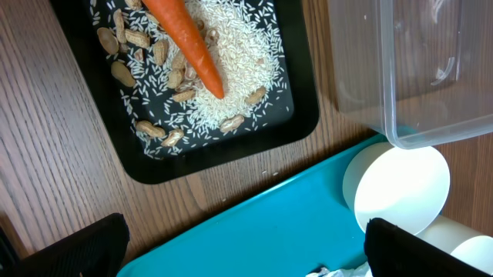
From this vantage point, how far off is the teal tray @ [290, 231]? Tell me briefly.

Maybe 31.5 cm.

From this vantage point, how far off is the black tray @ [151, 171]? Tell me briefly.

Maybe 24.2 cm.

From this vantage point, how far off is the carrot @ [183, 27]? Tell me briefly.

Maybe 20.4 cm.

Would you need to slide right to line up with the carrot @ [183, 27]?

No.

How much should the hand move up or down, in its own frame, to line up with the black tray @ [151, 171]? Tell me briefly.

Go 6.3 cm down.

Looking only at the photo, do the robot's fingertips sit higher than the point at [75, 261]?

Yes.

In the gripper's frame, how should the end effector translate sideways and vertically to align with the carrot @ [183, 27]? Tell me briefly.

You'd move 5.2 cm to the left and 6.5 cm up.

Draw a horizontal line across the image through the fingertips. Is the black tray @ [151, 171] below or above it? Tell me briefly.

In the image, the black tray @ [151, 171] is above the fingertips.

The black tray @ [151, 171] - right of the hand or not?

No.

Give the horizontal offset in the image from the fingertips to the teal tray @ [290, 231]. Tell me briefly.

5.4 cm to the right, roughly.

